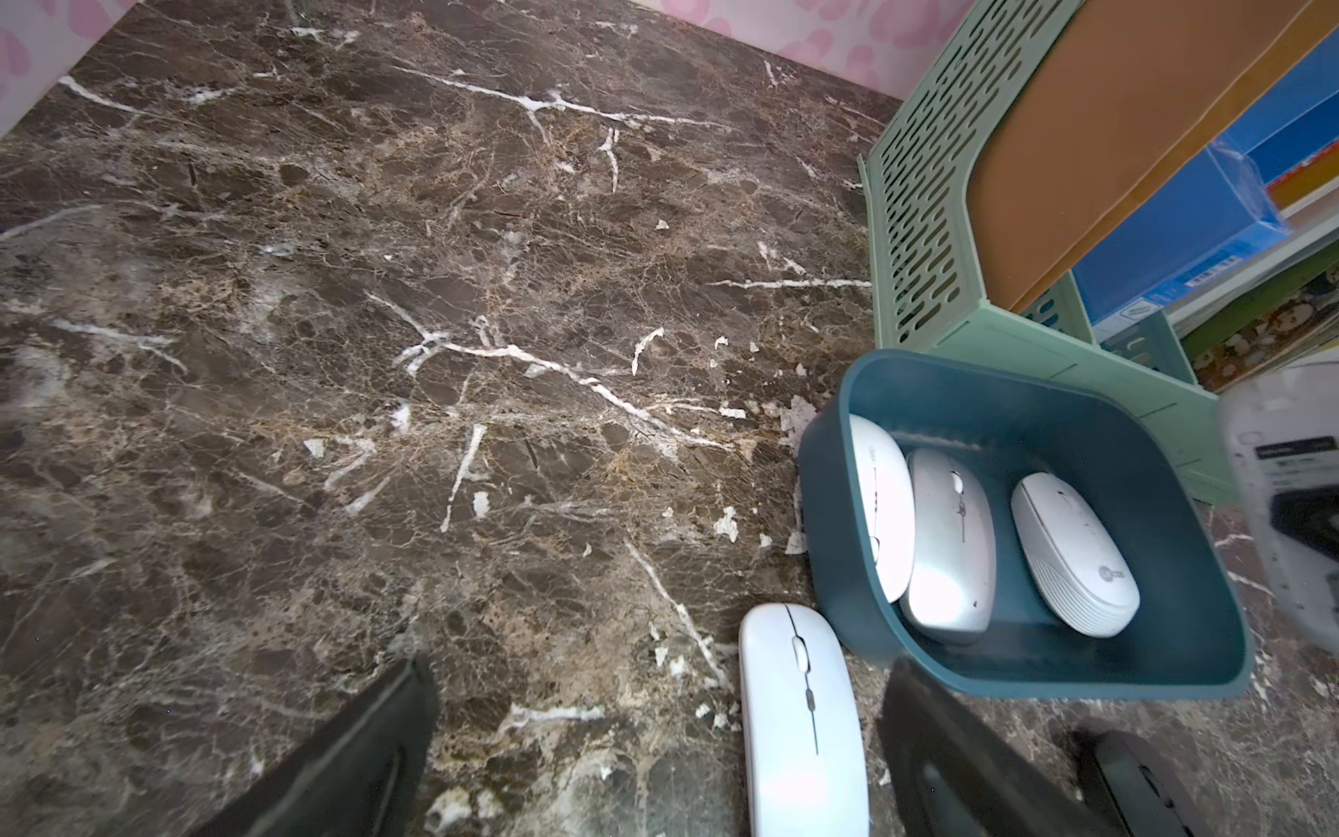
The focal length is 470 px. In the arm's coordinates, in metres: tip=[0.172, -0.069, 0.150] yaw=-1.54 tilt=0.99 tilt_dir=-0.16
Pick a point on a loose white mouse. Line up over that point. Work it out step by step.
Loose white mouse: pixel (797, 724)
Where the gripper would land: (569, 685)
Error right in the picture ≈ 0.101 m
Error up in the picture ≈ -0.015 m
Picture right, in the arm's axes = (cos(yaw), sin(yaw)) = (cos(-1.54), sin(-1.54)) = (0.031, -1.000)
Picture up, in the arm's axes = (-sin(yaw), cos(yaw)) = (1.000, 0.031)
Move = error right · picture right + error up · picture up = 0.101 · (0.031, -1.000) + (-0.015) · (1.000, 0.031) = (-0.012, -0.101) m
Goal = tip + move = (0.172, -0.069) + (-0.012, -0.101) = (0.160, -0.170) m
Length of the move = √((-0.012)² + (-0.101)²) = 0.102 m
Already lined up (within 0.02 m)? 0.102 ≥ 0.02, so no
